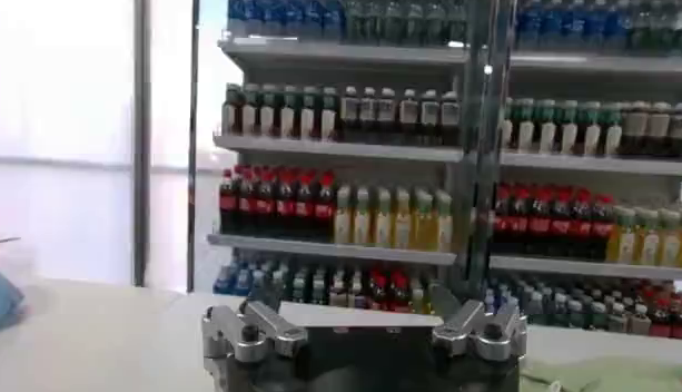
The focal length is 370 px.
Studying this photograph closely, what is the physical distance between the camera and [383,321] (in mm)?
564

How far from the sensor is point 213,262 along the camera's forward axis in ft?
5.726

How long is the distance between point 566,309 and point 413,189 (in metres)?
0.682

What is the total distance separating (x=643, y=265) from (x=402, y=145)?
36.24 inches

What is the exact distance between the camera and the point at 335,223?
52.25 inches

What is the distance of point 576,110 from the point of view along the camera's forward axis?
129.2cm

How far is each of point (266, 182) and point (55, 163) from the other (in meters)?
1.458

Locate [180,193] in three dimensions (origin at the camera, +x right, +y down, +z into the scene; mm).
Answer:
(-869, -15, 1980)

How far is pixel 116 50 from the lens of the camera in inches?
75.56

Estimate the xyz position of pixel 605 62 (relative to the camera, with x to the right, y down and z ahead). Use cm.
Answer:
(93.0, -46.7, 129.5)

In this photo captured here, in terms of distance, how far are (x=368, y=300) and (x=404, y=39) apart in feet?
3.128

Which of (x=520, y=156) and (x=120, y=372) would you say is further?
(x=520, y=156)

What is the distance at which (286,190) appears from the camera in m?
1.327

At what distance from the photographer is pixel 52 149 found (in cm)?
198.7

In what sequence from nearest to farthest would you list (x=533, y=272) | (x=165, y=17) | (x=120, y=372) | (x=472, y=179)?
(x=120, y=372) → (x=472, y=179) → (x=533, y=272) → (x=165, y=17)

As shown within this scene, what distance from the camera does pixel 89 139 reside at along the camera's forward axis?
1973 mm

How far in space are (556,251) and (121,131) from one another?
6.986 feet

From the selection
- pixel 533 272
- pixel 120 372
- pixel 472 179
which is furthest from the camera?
pixel 533 272

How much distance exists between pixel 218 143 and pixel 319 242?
0.518 meters

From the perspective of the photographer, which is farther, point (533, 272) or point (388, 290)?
point (533, 272)

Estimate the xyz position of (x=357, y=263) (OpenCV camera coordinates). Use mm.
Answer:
(69, 278, 1517)

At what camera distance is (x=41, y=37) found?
1927mm

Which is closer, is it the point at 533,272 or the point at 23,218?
the point at 533,272
